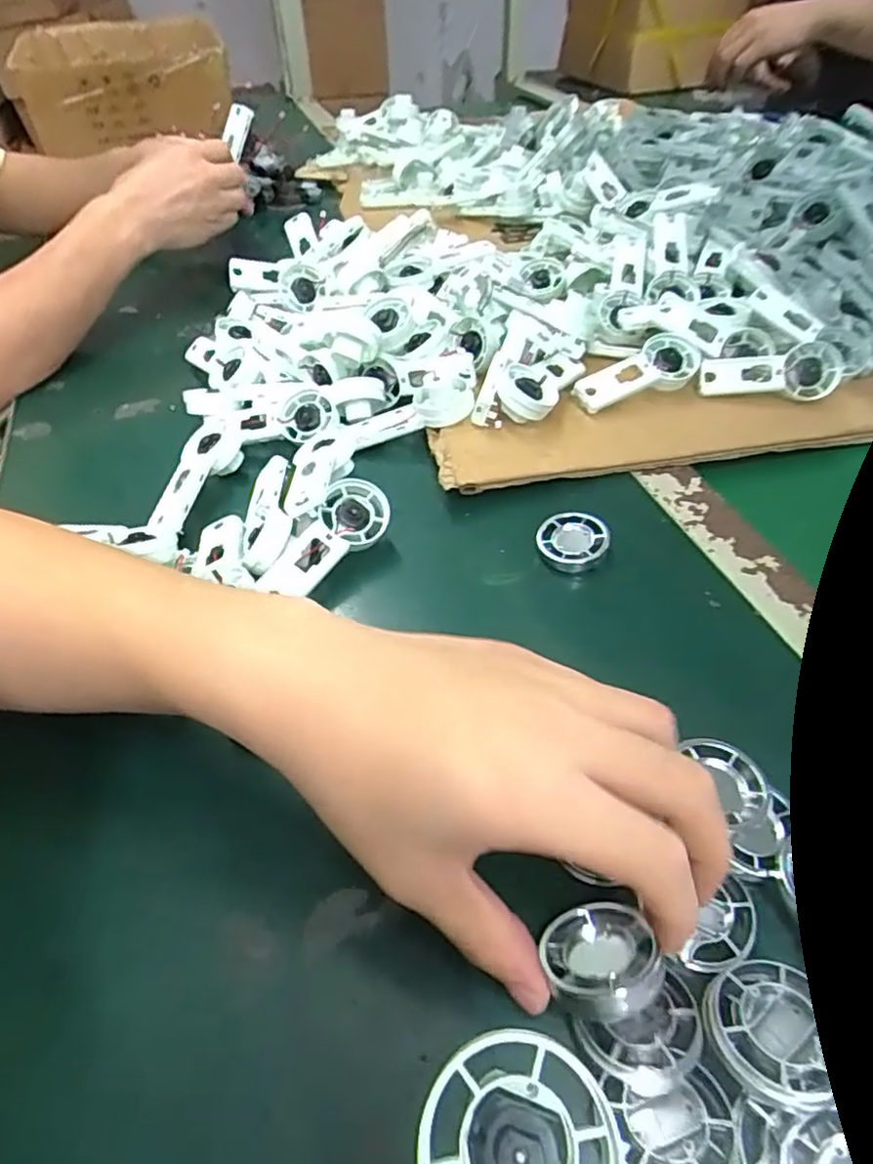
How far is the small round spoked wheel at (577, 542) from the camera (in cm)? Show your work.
Edges: (535, 542), (610, 542)
Real size ≈ 4.3 cm
Size in the image = 610 - 535 = 75 px
Focal length ≈ 660 px
Depth = focal length × real size / size in the image = 660 × 4.3 / 75 = 37.8 cm
